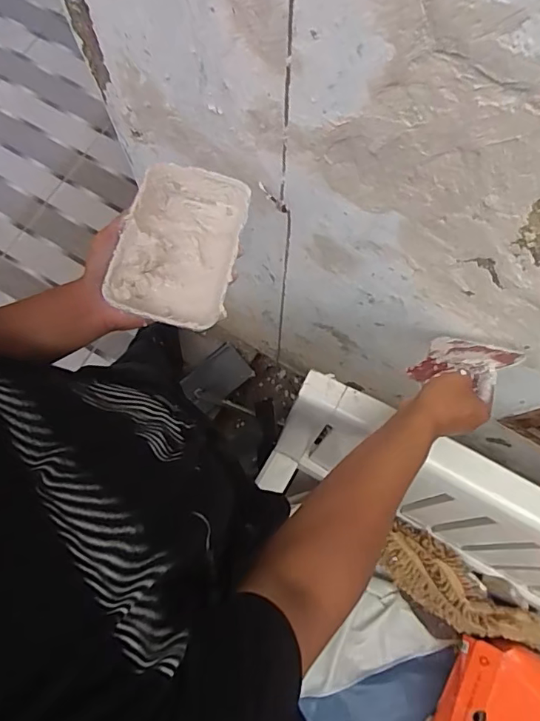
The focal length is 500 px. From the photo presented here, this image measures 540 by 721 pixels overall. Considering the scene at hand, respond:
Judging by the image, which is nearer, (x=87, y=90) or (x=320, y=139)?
(x=320, y=139)

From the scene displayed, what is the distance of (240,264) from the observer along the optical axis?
941mm

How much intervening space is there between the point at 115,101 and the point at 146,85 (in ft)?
0.295

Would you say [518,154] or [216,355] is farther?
[216,355]

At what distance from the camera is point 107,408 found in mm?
431

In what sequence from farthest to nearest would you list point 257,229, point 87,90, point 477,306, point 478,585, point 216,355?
1. point 87,90
2. point 216,355
3. point 478,585
4. point 257,229
5. point 477,306

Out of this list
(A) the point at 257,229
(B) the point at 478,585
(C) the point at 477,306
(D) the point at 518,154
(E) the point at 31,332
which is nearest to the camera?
(D) the point at 518,154

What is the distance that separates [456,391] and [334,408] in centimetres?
14.4

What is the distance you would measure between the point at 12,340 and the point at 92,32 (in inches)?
14.15

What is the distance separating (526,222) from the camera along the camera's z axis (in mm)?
458

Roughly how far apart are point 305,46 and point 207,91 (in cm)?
16.0

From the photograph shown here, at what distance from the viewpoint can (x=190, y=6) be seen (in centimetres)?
44.6

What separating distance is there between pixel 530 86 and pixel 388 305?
0.417m

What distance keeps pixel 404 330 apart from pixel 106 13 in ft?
1.851

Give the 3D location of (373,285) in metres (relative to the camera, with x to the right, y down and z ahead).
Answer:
(0.149, -0.108, 0.720)

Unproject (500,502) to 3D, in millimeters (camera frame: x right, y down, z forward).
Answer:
(264, 163, 574)

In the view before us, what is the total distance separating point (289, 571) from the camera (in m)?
0.415

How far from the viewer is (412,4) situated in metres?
0.337

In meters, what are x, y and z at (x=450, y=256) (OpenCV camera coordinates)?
(0.202, -0.117, 0.562)

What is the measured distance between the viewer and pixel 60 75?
175.2cm

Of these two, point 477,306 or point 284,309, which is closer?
point 477,306

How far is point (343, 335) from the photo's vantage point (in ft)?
3.175

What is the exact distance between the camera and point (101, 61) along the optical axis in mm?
603
